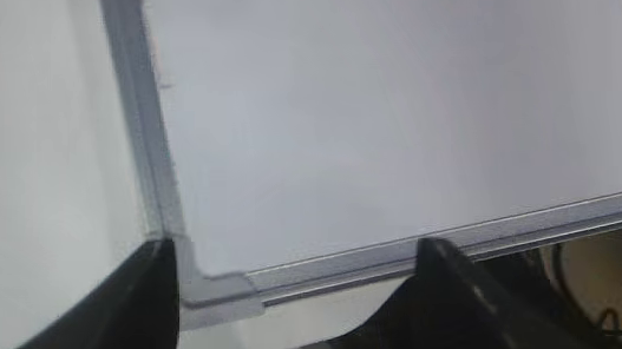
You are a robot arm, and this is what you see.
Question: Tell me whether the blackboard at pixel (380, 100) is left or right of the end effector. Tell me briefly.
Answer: For the blackboard at pixel (380, 100), it's right.

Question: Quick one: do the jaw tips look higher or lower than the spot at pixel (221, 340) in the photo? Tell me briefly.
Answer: In the photo, the jaw tips appear higher than the spot at pixel (221, 340).

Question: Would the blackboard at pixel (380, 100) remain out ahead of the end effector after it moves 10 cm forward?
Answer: yes

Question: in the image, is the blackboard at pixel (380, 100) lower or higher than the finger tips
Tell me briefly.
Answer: The blackboard at pixel (380, 100) is higher in the image.

